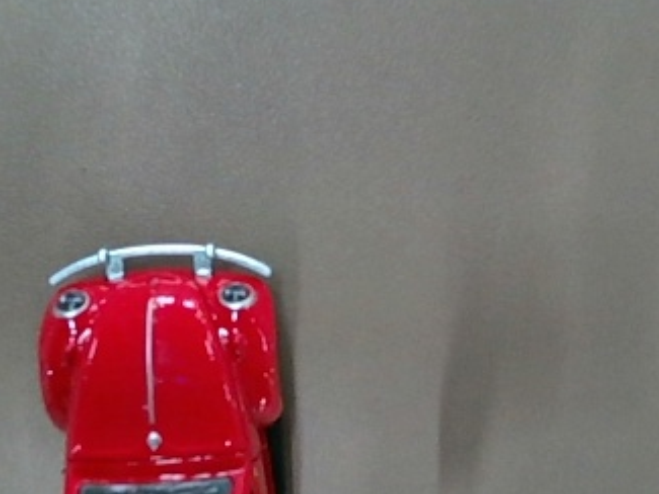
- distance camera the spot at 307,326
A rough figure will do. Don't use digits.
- One hundred sixty-four millimetres
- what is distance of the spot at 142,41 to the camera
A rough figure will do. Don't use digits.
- One hundred fifty-six millimetres
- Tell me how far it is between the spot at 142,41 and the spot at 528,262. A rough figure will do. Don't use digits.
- Ninety-one millimetres
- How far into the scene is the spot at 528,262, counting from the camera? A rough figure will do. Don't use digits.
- One hundred sixty-six millimetres
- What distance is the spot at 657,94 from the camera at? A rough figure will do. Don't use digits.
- One hundred sixty-five millimetres
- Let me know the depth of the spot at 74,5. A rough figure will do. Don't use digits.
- One hundred fifty-four millimetres
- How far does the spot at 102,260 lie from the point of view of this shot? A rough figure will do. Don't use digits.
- One hundred forty-eight millimetres
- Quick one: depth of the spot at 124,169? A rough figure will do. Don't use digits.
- One hundred fifty-eight millimetres
